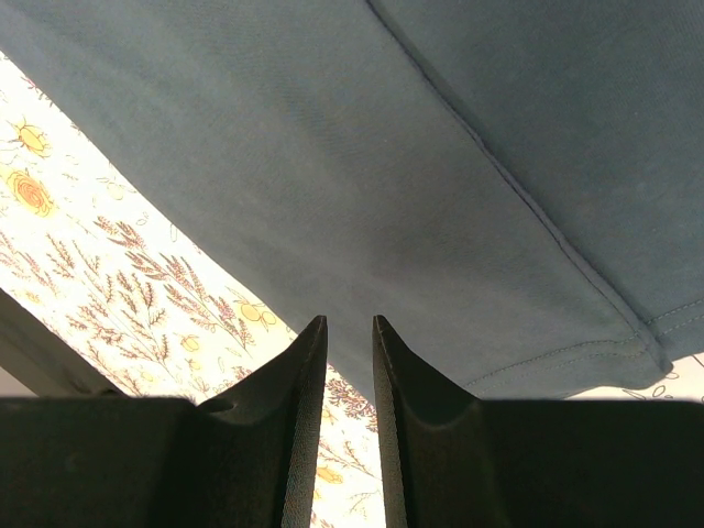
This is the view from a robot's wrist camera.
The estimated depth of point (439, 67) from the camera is 13 cm.
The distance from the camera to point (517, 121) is 13 cm.
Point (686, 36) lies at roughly 11 cm from the camera.
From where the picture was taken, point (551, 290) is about 16 cm away.
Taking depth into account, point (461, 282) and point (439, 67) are 8 cm apart.
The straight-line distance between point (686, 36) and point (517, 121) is 4 cm.
